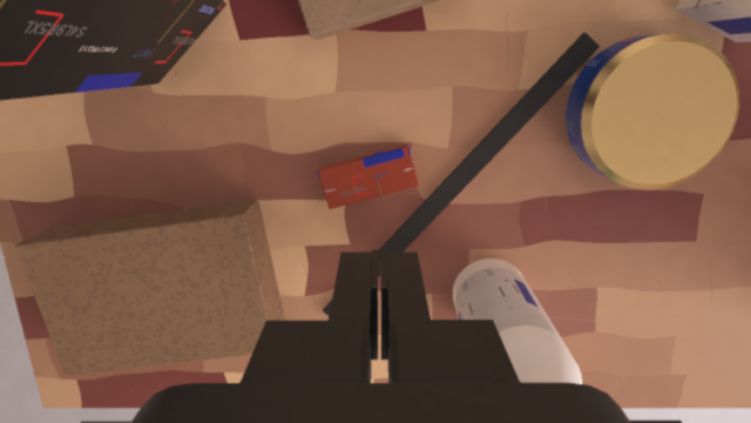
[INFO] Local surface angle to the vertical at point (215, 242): 90 degrees
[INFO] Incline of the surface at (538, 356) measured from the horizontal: 67 degrees
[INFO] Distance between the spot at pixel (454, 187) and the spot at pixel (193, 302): 18.0 centimetres
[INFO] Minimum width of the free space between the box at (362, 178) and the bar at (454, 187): 1.1 centimetres
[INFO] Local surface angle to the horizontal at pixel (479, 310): 90 degrees
